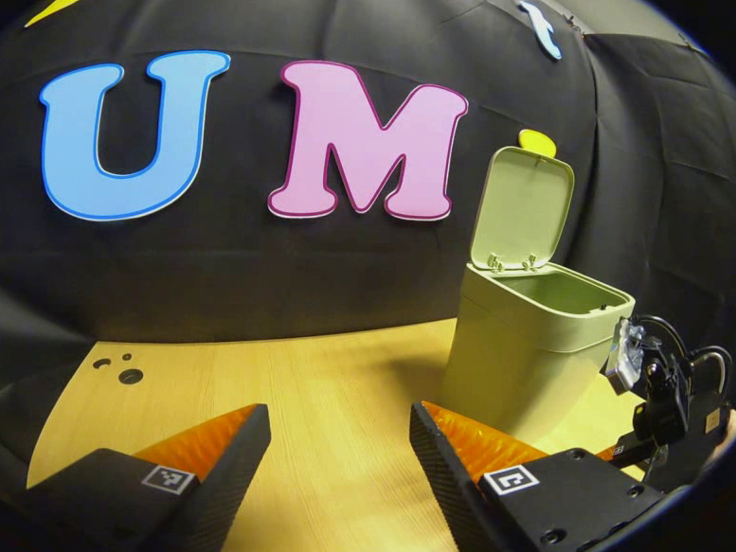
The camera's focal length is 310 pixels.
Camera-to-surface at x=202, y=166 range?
364 mm
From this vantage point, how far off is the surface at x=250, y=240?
454 mm
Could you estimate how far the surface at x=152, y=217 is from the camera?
362 mm
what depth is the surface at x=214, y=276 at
460 mm
